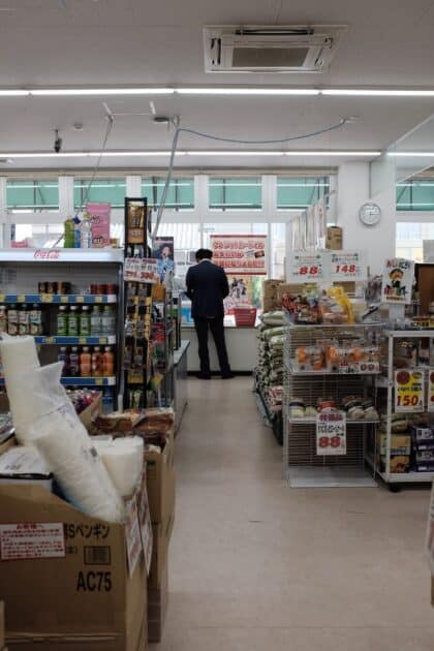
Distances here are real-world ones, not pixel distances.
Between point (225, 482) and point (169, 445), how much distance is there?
2.22 meters

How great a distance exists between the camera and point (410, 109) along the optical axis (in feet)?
22.4

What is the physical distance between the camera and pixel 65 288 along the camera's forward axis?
4477 millimetres

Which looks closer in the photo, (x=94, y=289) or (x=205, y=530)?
(x=205, y=530)

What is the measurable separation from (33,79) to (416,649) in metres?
5.79

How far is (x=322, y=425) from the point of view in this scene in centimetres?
396

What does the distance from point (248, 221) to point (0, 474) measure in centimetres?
876

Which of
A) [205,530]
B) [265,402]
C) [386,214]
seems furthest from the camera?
[386,214]

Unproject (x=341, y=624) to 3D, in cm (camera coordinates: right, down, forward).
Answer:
(51, 124, 240)

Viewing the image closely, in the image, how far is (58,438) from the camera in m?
1.47

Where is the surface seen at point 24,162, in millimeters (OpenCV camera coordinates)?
(-3140, -2652, 9445)

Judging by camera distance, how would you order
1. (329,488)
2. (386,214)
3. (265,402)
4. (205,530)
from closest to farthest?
1. (205,530)
2. (329,488)
3. (265,402)
4. (386,214)

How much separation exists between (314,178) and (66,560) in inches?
368

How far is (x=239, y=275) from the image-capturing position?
9.78m

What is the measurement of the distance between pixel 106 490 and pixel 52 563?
219 millimetres

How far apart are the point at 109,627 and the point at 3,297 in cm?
338

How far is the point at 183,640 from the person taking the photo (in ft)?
7.57

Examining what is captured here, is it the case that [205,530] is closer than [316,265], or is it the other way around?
[205,530]

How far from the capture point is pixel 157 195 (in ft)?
32.6

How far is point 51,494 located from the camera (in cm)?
146

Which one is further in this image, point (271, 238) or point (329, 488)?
point (271, 238)

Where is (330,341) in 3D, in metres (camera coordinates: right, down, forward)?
(0.79, 0.11, 4.03)

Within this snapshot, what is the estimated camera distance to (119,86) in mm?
5965
